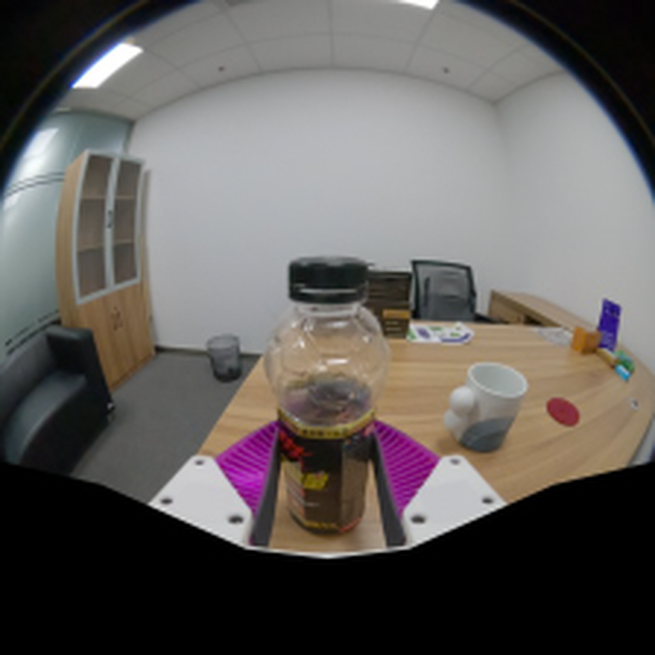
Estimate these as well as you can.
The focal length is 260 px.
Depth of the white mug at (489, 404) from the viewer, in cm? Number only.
23.9
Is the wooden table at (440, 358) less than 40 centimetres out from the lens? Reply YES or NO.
NO
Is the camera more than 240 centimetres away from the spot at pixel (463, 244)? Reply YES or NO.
NO
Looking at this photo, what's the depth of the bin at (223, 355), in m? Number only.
1.708
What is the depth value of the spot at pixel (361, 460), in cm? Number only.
12.0
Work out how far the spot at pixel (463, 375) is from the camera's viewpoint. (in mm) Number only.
450
